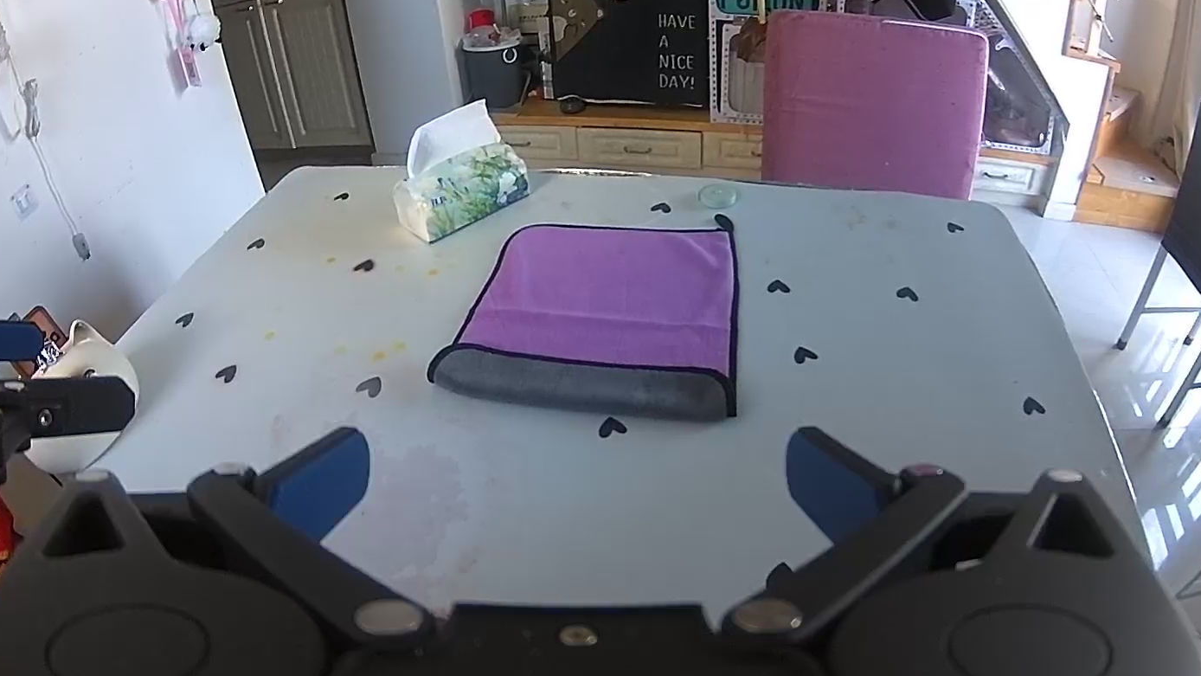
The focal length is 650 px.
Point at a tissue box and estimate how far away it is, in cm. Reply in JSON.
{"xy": [475, 183], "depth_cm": 84.7}
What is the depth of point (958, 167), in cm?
187.1
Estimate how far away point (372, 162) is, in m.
2.752
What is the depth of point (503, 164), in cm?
87.1
